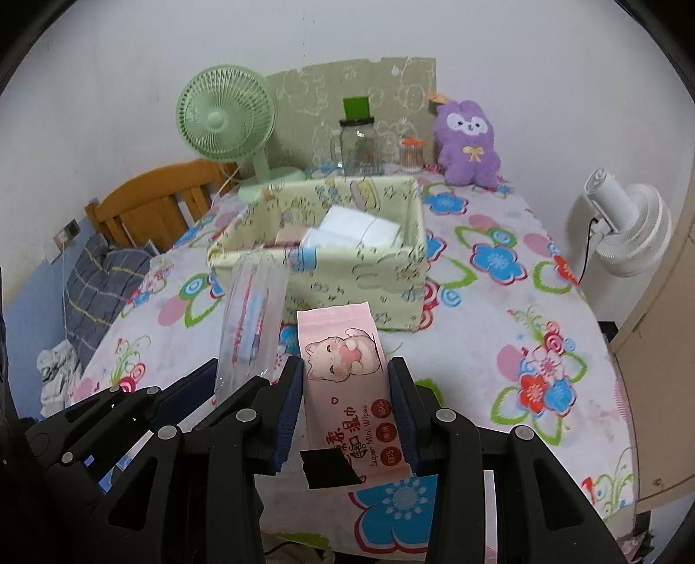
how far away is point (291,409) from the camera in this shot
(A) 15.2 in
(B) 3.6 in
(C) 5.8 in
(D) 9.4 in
B
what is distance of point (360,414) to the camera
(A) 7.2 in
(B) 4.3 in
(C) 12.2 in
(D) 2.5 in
B
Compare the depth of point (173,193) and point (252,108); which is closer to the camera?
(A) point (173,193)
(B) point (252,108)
B
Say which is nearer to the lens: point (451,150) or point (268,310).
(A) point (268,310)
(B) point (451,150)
A
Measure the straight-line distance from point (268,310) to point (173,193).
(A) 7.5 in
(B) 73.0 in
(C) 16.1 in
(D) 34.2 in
D
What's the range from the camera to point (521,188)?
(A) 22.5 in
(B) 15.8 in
A
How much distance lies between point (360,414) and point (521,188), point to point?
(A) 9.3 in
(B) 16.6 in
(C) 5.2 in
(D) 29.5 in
D
